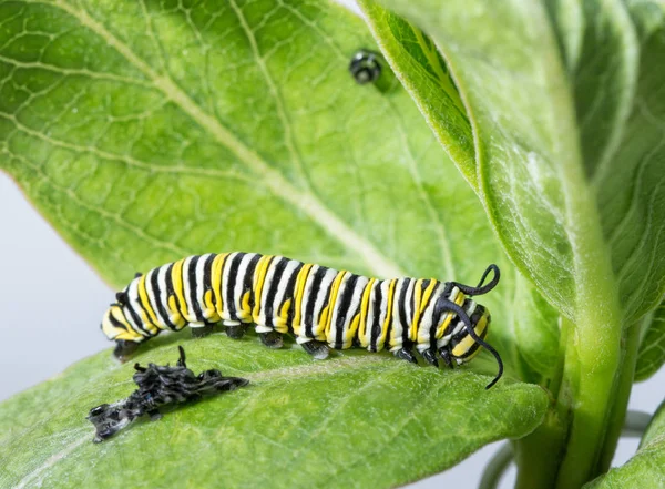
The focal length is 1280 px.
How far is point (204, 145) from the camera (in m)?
0.160
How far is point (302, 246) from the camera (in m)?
0.161
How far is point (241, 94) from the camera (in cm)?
15.8
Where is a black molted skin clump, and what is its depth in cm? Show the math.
Location: (159, 394)
Opposite edges: (88, 419), (246, 379)
Size in the image = √((246 − 88)² + (419 − 379)²) = 163 px
True size ≈ 1.6 cm
Distance from the camera = focal length × true size ÷ size in the image = 1280 × 1.6 ÷ 163 = 12.6 cm
